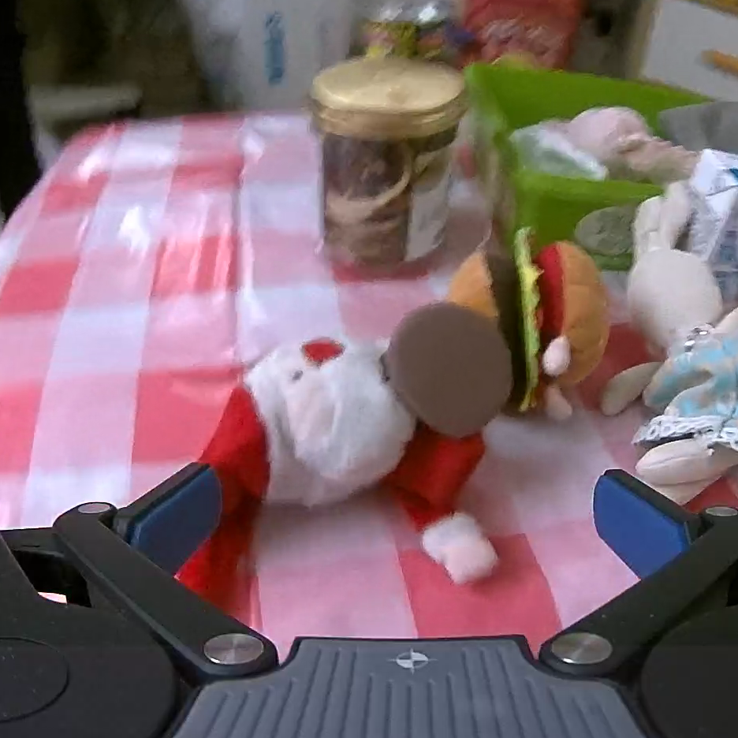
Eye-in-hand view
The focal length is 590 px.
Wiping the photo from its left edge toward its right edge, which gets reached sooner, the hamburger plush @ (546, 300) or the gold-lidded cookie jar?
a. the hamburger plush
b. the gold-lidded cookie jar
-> b. the gold-lidded cookie jar
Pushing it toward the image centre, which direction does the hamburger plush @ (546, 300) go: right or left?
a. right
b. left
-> b. left
